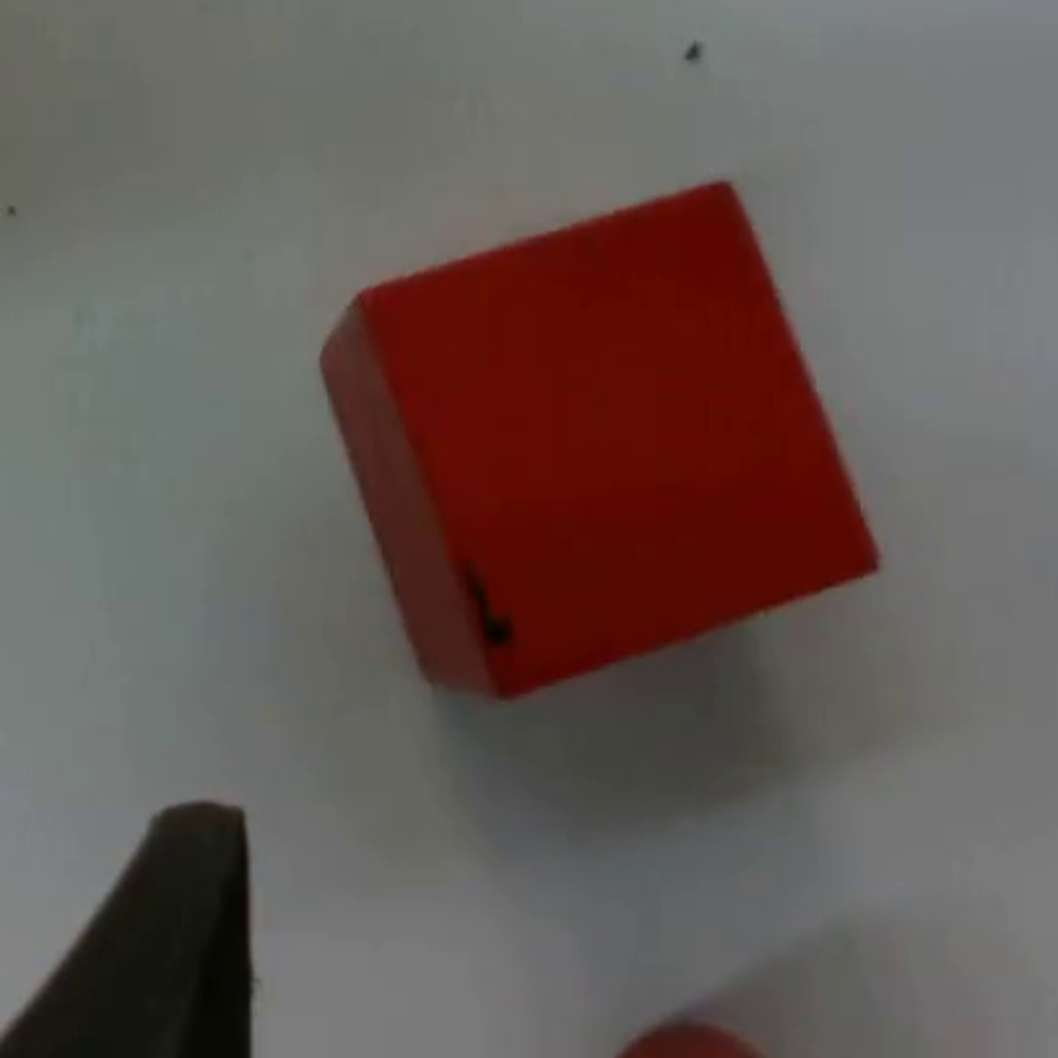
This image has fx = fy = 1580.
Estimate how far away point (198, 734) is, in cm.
22.6
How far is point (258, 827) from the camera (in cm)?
22.6
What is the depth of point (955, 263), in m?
0.250
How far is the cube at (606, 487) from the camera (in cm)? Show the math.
Actual size ≈ 5.0 cm
Edge pixels: (522, 240), (661, 649)
Apparent size = √((661 − 522)² + (649 − 240)²) = 432 px
Distance = focal length × actual size ÷ apparent size = 1580 × 5.0 ÷ 432 = 18.3 cm
